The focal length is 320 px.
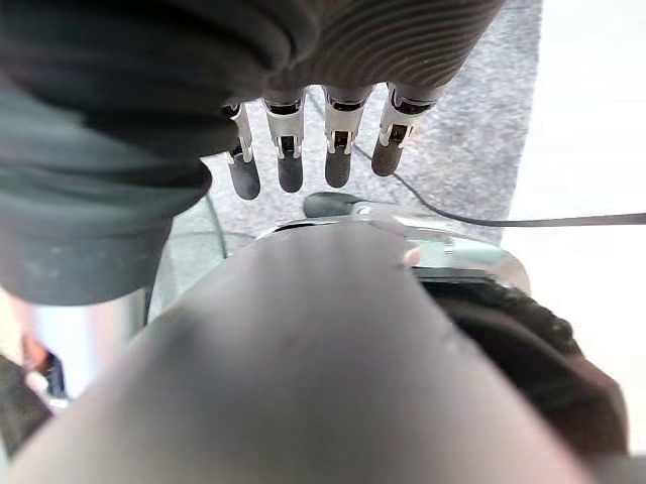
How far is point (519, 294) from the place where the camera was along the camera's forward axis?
0.139m

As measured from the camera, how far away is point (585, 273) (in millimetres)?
642

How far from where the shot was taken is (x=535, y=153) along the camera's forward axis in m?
0.620

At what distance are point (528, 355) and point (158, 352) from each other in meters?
0.117

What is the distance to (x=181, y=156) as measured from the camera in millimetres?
47

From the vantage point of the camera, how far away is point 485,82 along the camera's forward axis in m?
0.612

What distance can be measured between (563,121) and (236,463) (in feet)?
2.636

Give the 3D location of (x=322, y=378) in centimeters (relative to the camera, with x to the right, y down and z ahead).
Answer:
(0.4, 3.1, 8.2)

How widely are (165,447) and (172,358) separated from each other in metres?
0.025

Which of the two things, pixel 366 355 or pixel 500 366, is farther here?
pixel 500 366

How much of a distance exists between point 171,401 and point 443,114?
0.697 meters

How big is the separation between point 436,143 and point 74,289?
0.687 meters

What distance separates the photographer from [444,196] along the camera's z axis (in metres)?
0.641

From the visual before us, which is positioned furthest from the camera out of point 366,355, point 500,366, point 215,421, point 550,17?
point 550,17

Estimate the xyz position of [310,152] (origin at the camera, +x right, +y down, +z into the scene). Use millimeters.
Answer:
(5, -213, 647)

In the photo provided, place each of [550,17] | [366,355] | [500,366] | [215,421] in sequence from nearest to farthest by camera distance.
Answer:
[215,421] < [366,355] < [500,366] < [550,17]

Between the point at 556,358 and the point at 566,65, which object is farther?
the point at 566,65

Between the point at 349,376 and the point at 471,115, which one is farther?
the point at 471,115

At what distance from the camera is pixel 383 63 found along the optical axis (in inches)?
2.64

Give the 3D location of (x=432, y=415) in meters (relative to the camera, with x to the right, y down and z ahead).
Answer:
(0.029, 0.037, 0.076)

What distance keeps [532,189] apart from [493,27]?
12.30 inches

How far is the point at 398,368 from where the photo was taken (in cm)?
8.8

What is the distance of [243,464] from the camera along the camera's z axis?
0.199 ft
